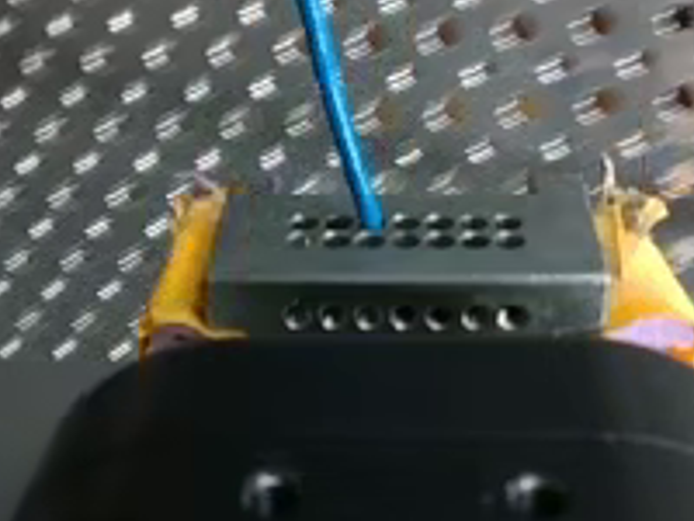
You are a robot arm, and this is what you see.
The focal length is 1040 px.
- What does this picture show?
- A grey block with rows of round holes sits between two yellow-wrapped gripper fingers, with a thin blue rod or cable meeting its top and a patterned metal surface behind it.
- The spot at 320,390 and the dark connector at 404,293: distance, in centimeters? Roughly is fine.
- It comes to 3 cm.
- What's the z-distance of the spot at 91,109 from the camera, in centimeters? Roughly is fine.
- It's roughly 31 cm from the lens.
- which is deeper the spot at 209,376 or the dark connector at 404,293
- Farther: the dark connector at 404,293
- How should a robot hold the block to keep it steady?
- Grip it firmly by both ends.
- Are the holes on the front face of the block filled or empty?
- The holes on the front face look empty.
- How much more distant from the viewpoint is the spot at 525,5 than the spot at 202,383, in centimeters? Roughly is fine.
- My estimate is 18 cm.
